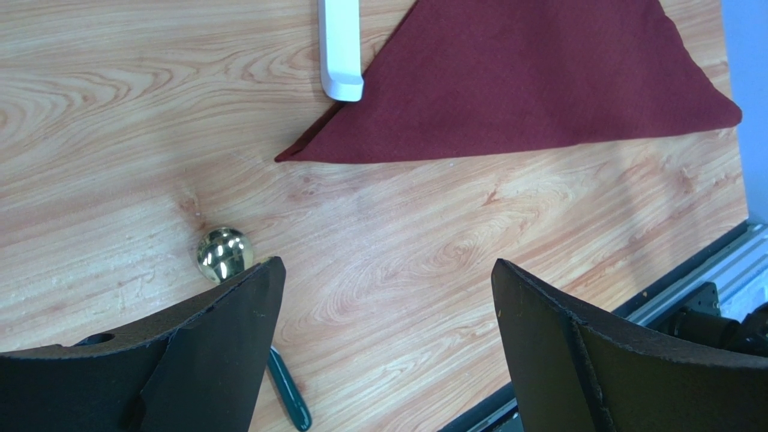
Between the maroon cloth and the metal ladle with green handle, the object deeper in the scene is the maroon cloth.
